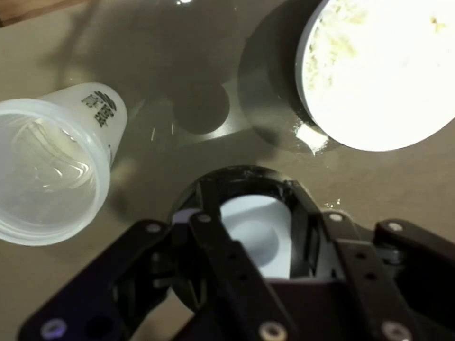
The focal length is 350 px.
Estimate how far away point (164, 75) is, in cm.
36.8
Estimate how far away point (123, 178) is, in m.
0.412
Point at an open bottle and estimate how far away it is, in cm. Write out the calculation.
Location: (2, 176)
Edges: (26, 98), (58, 242)
Span in the image = √((58 − 26)² + (242 − 98)²) = 148 px
Actual span ≈ 8.9 cm
Depth = focal length × actual span / span in the image = 350 × 8.9 / 148 = 21.0 cm
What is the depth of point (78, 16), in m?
0.345
